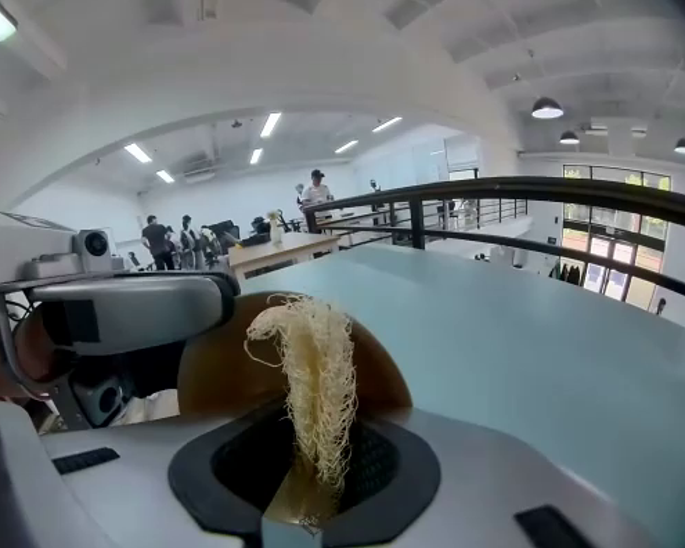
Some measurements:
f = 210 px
Input: Estimate how far from the lens the pale fibre scrubber at (313, 360) is.
Output: About 8.4 cm from the camera.
Input: What's the depth of the wooden bowl at (212, 371) in this frame?
Output: Roughly 10.1 cm from the viewpoint.
Input: Please report the distance between the lens and the spot at pixel (154, 299).
Output: 6.2 cm, roughly.
Input: In this picture, how far from the camera is the spot at pixel (399, 267)?
Output: The camera is 70.0 cm from the spot at pixel (399, 267).
Input: Please report the distance between the lens and the spot at pixel (320, 372).
Output: 8.4 cm or so.
